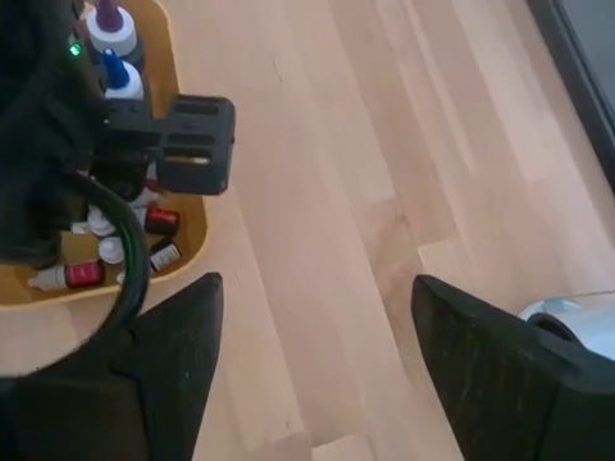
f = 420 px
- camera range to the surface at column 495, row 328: 77 millimeters.
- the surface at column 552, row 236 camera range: 416 millimeters.
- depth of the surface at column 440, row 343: 93 millimeters.
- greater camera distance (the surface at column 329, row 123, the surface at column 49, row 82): The surface at column 329, row 123.
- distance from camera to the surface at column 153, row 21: 279 millimeters.
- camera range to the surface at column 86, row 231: 288 millimeters.
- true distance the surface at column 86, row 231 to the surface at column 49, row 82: 161 millimeters.
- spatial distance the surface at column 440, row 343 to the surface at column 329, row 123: 315 millimeters.
